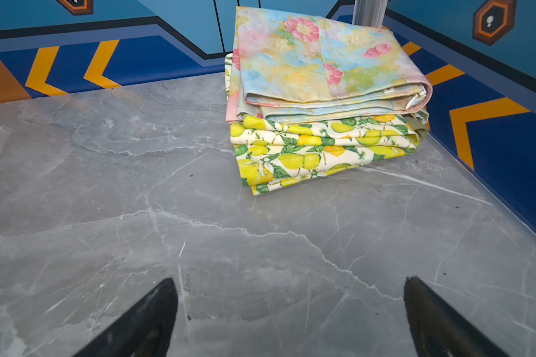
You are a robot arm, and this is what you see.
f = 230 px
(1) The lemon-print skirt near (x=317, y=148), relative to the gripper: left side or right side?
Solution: Right
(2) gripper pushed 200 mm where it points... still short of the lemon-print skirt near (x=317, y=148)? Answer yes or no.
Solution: No
